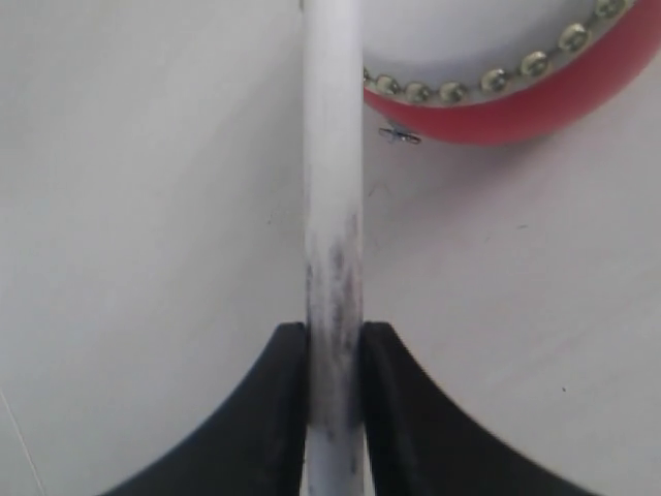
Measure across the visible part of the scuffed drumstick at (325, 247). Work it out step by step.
Physical span ~ 1.2 cm
Edges: (305, 248), (362, 247)
Apparent span = sqrt((362 - 305)**2 + (248 - 247)**2) = 57 px
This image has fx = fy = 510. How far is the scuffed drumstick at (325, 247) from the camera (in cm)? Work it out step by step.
Distance from the camera = focal length * physical span / apparent span = 510 * 1.2 / 57 = 10.7 cm
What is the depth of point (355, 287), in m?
0.108
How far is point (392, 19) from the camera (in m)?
0.161
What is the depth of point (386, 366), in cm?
9.3
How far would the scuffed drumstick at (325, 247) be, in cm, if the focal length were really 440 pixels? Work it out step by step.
Distance from the camera = focal length * physical span / apparent span = 440 * 1.2 / 57 = 9.3 cm
